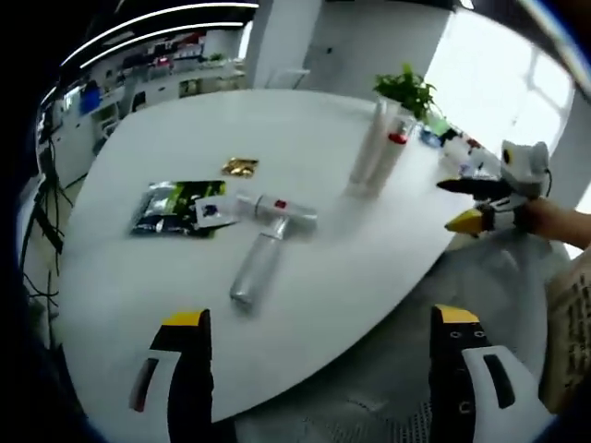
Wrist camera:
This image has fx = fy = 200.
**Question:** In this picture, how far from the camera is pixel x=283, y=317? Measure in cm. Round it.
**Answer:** It's roughly 19 cm from the lens.

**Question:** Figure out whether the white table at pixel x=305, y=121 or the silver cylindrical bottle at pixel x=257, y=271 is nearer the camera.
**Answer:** the silver cylindrical bottle

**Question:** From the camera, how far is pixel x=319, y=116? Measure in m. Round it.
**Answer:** Maybe 0.67 m.

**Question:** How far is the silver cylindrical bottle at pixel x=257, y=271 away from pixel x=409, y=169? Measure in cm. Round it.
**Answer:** I'd say 54 cm.

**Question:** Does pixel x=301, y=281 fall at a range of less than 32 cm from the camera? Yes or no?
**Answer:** Yes.

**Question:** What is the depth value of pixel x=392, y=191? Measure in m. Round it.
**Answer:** Maybe 0.41 m.

